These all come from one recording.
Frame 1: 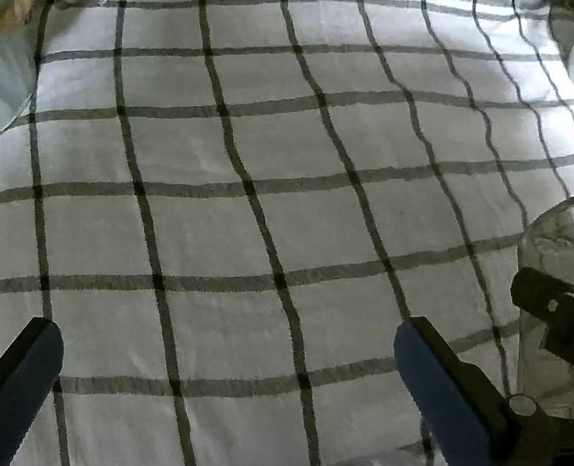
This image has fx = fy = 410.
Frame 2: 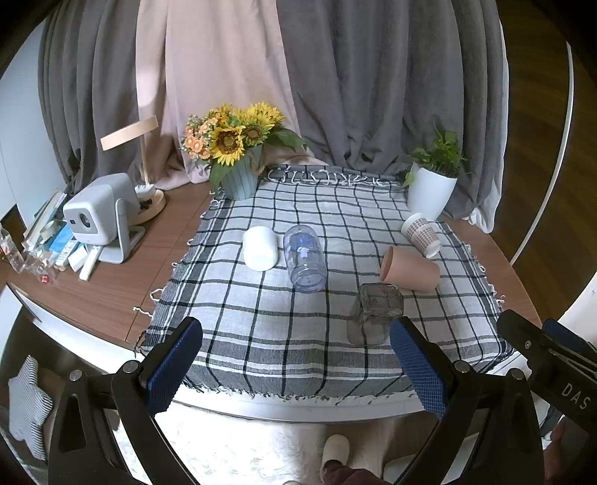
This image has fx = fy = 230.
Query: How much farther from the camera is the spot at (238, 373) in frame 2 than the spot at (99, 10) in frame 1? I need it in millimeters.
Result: 52mm
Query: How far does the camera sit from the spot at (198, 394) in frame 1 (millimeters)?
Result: approx. 177mm
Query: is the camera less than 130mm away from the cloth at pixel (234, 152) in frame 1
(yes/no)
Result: no
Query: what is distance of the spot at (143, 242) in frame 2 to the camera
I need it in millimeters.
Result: approx. 499mm
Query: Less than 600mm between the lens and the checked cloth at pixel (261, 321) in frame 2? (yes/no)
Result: yes
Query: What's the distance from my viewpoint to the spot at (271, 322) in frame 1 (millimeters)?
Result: approx. 194mm
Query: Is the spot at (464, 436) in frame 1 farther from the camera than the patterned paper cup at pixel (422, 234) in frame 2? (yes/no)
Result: no
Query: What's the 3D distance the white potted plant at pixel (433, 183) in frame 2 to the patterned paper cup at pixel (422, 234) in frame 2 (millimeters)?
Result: approx. 167mm
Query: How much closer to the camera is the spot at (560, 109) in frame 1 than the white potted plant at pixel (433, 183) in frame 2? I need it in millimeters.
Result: 216mm
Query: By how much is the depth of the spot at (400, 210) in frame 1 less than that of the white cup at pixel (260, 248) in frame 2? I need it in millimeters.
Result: 176mm
